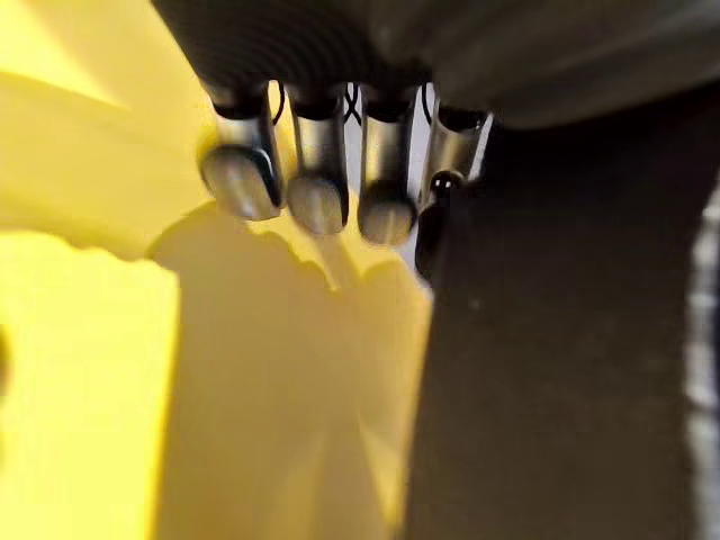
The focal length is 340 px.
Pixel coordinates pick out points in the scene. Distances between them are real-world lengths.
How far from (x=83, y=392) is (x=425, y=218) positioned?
0.299 ft

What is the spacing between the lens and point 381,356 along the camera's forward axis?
0.157 metres

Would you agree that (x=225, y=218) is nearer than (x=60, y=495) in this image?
No

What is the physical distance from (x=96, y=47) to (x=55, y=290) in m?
0.085

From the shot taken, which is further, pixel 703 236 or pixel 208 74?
pixel 208 74

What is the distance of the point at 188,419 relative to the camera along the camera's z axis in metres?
0.076

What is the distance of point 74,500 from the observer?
0.079m

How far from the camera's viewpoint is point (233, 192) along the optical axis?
0.101 metres

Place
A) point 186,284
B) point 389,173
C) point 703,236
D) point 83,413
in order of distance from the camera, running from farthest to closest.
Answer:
point 186,284
point 389,173
point 83,413
point 703,236

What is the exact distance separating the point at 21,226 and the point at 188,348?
0.204 feet

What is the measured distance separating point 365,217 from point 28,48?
0.115m

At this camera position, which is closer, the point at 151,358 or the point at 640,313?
the point at 640,313

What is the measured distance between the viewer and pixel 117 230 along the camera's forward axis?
107 millimetres

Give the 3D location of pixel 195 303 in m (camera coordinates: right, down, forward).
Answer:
(-0.074, 0.010, 0.142)

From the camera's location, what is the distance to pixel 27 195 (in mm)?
96

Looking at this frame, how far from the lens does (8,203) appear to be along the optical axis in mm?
93

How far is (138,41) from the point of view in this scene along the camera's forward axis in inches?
4.75

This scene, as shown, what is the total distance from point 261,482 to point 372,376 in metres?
0.061

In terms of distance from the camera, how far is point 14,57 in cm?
10.0

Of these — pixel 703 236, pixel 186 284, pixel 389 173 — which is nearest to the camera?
pixel 703 236

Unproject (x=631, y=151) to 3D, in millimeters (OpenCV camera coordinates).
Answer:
(39, -19, 51)

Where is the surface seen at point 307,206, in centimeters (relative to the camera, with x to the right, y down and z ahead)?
(-2.0, -2.3, 10.6)

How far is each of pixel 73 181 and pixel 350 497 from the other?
0.450 feet
